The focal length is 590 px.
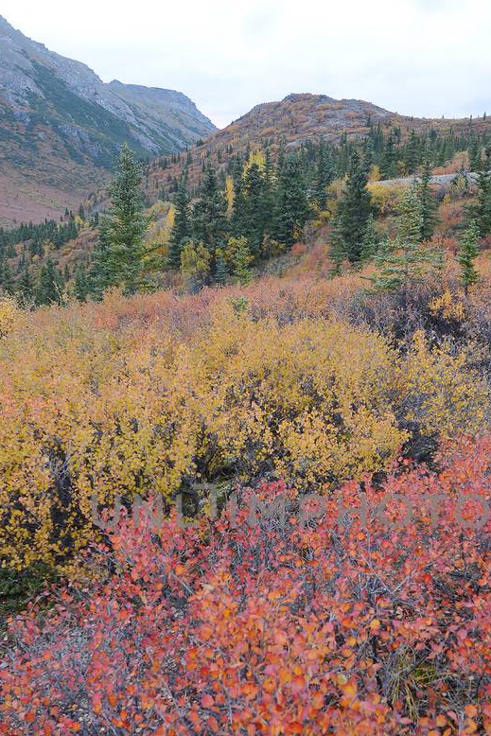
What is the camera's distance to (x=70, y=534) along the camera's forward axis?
11183 mm

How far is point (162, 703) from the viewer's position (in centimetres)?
475

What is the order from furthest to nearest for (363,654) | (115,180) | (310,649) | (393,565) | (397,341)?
1. (115,180)
2. (397,341)
3. (393,565)
4. (363,654)
5. (310,649)

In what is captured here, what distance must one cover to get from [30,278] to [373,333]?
1785 inches

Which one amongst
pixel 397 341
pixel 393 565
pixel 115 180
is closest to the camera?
pixel 393 565

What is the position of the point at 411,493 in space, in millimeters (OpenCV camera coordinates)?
(2600, 1974, 8831)

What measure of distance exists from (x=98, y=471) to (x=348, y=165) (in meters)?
53.3

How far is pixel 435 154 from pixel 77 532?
205 ft

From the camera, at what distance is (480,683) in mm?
5020

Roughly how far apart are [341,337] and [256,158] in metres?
39.5

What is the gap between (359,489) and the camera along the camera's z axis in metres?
10.2

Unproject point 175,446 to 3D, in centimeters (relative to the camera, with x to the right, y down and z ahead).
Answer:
(-135, 162, 1174)

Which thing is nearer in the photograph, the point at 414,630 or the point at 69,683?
the point at 414,630

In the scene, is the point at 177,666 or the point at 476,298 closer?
the point at 177,666

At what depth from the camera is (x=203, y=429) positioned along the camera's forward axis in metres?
13.2

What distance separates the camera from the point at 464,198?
148 ft

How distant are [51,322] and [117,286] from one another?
37.7 ft

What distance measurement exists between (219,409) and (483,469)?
20.8 ft

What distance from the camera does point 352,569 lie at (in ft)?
19.3

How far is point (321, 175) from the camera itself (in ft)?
183

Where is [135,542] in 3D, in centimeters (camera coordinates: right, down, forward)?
(-149, 241, 788)

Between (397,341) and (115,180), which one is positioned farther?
(115,180)

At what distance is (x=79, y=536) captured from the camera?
10.7 metres
